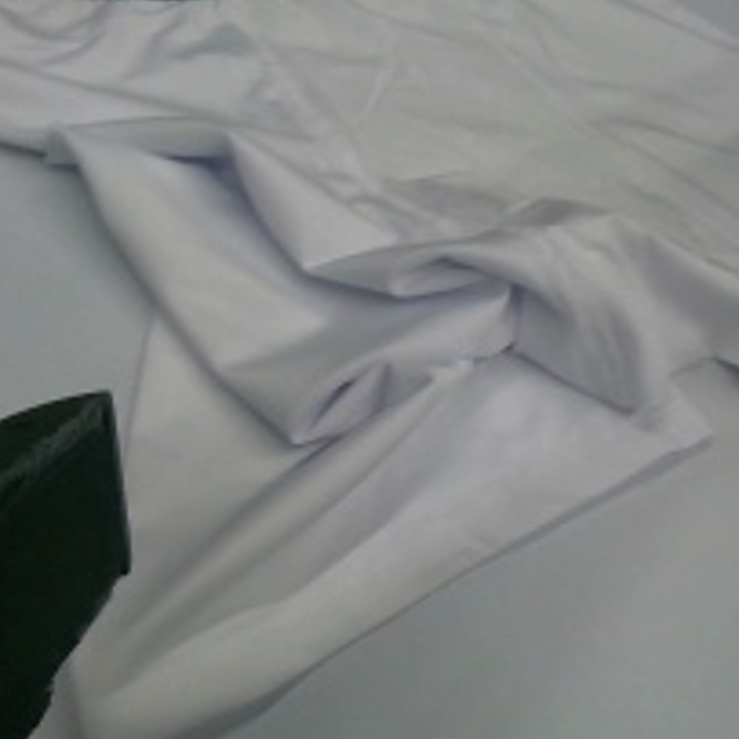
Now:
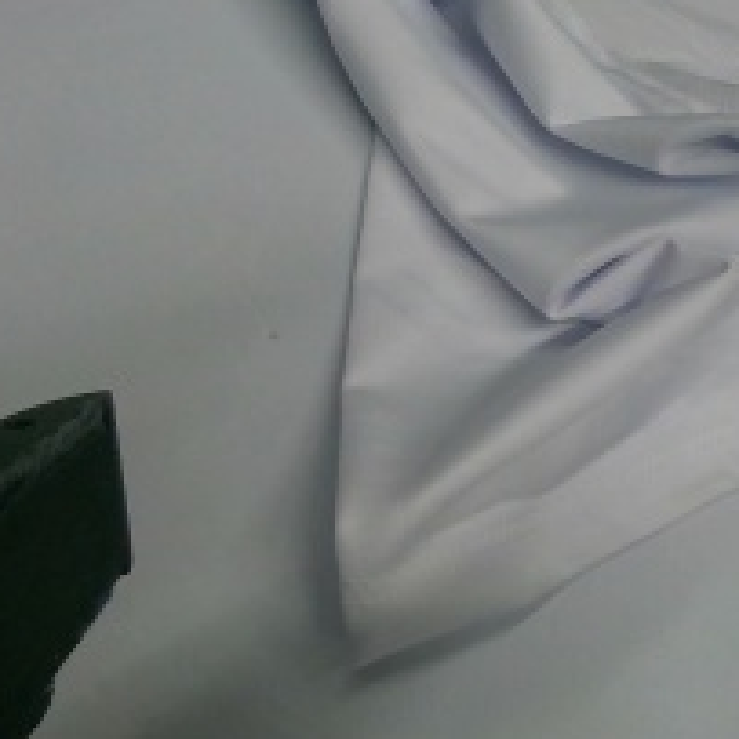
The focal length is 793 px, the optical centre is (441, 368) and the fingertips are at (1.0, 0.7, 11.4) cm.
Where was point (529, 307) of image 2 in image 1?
[280, 435]
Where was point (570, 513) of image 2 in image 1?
[311, 610]
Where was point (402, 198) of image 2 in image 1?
[176, 354]
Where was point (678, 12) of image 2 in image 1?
[454, 125]
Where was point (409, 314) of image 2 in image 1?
[175, 459]
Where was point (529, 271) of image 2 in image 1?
[275, 405]
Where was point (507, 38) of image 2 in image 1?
[262, 196]
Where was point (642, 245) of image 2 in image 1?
[366, 369]
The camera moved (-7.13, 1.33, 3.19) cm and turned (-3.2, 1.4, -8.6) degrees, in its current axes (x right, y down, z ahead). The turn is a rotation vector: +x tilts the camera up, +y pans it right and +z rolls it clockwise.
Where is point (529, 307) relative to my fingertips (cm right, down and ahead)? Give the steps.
In image 1: (280, 435)
Lens distortion: small
Corrected for the turn = (280, 435) rotated by (3.2, -1.4, 8.6) degrees = (255, 365)
Shift in x = 255 - 529 = -274 px
Pixels from centre = 255 - 441 = -186 px
Depth = (focal length × move right - pixels from centre × move ahead) / shift = (793 × (-7.13) - (-186) × 3.19) / (-274) = (-5654.09 - (-593.34)) / (-274) = -5060.75 / (-274) = 18.5 cm
Right of the camera = (x - centre x) × depth / focal length = (529 - 441) × 18.5 / 793 = 2.1 cm
Down from the camera = (y - centre y) × depth / focal length = (307 - 368) × 18.5 / 793 = -1.4 cm
Offset = (right, down, depth) - fingertips = (2.1, -1.4, 18.5) - (1.0, 0.7, 11.4) = (1.1, -2.1, 7.1) cm
Between the fingers? no
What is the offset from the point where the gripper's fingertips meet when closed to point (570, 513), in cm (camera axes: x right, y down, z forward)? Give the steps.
In image 1: (311, 610)
Lens distortion: small
Corrected for the turn = (311, 610) rotated by (3.2, -1.4, 8.6) degrees = (262, 540)
Shift in x = 262 - 570 = -308 px
Pixels from centre = 262 - 441 = -179 px
Depth = (focal length × move right - pixels from centre × move ahead) / shift = (793 × (-7.13) - (-179) × 3.19) / (-308) = (-5654.09 - (-571.01)) / (-308) = -5083.08 / (-308) = 16.5 cm
Right of the camera = (x - centre x) × depth / focal length = (570 - 441) × 16.5 / 793 = 2.7 cm
Down from the camera = (y - centre y) × depth / focal length = (513 - 368) × 16.5 / 793 = 3.0 cm
Offset = (right, down, depth) - fingertips = (2.7, 3.0, 16.5) - (1.0, 0.7, 11.4) = (1.7, 2.3, 5.1) cm
Between the fingers? no
